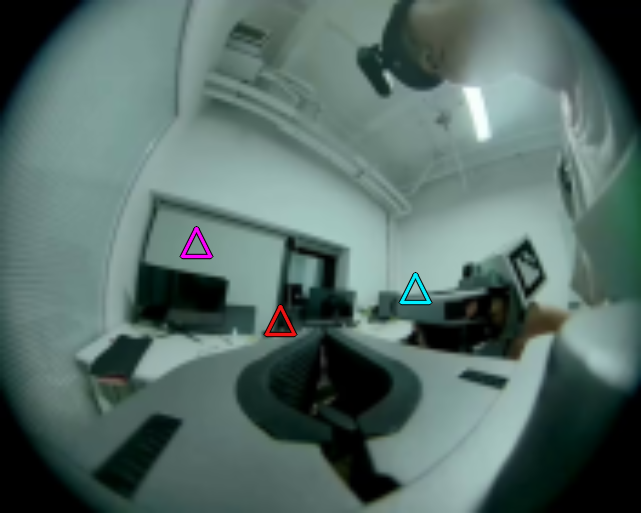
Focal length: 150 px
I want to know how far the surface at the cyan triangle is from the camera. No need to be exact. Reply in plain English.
Relative to the camera, the surface at the cyan triangle sits at a depth of 2.7m.
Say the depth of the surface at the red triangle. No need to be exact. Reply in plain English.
Seen from the camera, the surface at the red triangle lies at a depth of 1.7m.
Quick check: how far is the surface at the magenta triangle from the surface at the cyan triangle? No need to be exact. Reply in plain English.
The surface at the cyan triangle lies at a distance from the surface at the magenta triangle of about 3.4m.
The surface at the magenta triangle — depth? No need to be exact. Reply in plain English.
The distance from the camera to the surface at the magenta triangle is 1.2m.
